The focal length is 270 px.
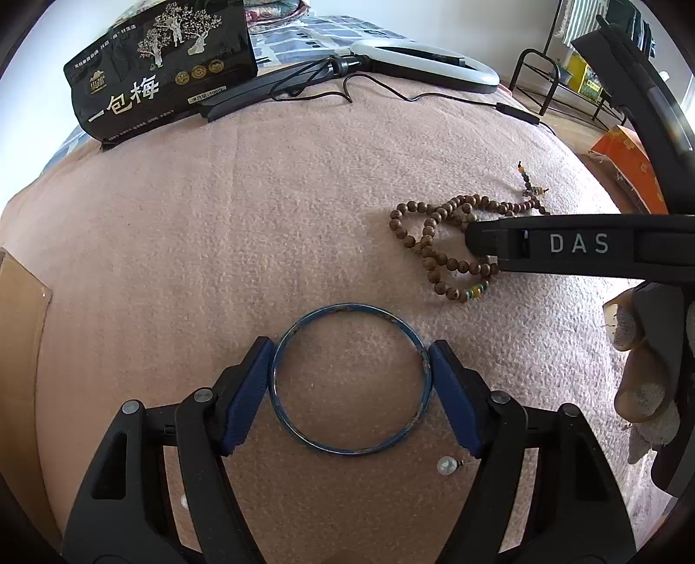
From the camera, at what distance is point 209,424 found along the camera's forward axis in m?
0.061

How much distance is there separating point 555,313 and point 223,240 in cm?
20.5

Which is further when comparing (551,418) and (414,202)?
(414,202)

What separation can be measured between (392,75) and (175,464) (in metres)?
0.437

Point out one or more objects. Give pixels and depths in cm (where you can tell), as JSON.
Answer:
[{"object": "pink blanket", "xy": [261, 226], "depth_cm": 14.9}, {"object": "pearl earring", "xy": [448, 467], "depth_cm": 8.6}, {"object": "blue bangle", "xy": [350, 378]}]

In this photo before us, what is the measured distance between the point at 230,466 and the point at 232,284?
91 mm

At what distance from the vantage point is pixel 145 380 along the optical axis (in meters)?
0.100

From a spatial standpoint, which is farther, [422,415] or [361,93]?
[361,93]

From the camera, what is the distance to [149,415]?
5.9 cm

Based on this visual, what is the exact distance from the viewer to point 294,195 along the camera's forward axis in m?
0.162

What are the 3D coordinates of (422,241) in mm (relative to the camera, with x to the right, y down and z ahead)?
(39, -17, 138)

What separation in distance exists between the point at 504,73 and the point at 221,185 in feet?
7.126

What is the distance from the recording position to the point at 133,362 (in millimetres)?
104

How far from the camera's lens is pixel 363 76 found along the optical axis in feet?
0.854

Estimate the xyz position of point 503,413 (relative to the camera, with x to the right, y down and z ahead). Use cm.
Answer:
(4.8, 4.4, 6.5)

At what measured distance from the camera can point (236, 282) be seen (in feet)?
0.430

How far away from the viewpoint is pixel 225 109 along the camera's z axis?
0.702ft

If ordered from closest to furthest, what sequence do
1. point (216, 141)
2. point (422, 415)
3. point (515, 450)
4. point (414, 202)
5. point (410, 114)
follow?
1. point (515, 450)
2. point (422, 415)
3. point (414, 202)
4. point (216, 141)
5. point (410, 114)
